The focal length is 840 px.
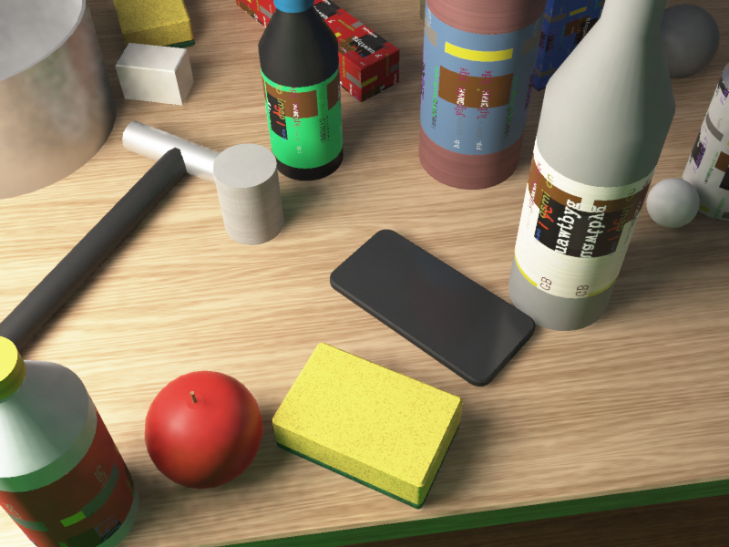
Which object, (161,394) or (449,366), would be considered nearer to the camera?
(161,394)

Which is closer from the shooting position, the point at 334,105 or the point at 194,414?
the point at 194,414

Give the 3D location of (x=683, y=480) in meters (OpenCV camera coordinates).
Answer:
(0.207, 0.134, 0.546)

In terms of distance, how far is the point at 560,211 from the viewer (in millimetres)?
531

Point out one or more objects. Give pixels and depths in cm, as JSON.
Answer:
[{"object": "ball", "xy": [672, 202], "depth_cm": 65.4}, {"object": "cylinder", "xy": [249, 193], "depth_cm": 63.2}, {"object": "block", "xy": [155, 74], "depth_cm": 76.2}, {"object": "hammer", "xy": [111, 227], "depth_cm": 66.0}]

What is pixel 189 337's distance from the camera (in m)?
0.622

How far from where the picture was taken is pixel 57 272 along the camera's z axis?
63.0 centimetres

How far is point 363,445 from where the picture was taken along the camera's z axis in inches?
20.69

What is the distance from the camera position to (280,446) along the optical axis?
561mm

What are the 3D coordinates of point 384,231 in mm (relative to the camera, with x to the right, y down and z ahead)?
(16, -34, 674)

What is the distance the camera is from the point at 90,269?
0.645m

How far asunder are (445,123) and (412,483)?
294mm

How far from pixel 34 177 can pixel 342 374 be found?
0.337 metres

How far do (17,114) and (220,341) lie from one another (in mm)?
243

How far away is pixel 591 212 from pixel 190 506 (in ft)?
1.031

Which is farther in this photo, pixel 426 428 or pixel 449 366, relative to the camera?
pixel 449 366

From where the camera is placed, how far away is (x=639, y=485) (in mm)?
544

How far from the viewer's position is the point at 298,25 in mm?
619
